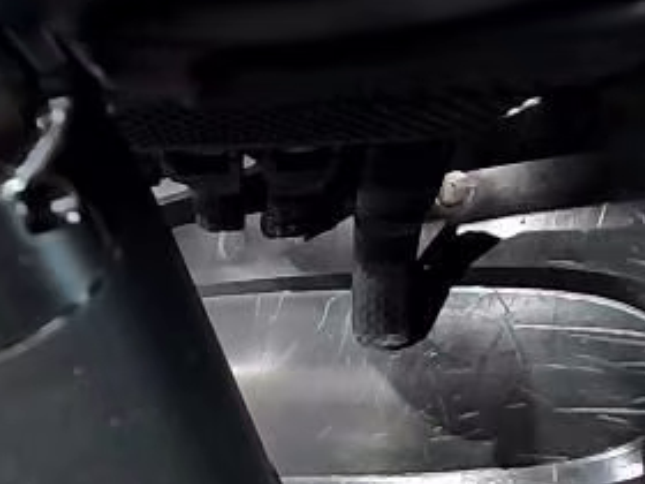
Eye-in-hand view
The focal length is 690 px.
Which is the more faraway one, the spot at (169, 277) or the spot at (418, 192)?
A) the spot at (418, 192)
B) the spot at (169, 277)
A
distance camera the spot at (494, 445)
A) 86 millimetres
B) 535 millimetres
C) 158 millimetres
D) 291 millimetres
C
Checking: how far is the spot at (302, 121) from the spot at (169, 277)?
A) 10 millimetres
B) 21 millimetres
B
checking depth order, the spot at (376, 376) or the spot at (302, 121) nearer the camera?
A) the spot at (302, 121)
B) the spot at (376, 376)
A
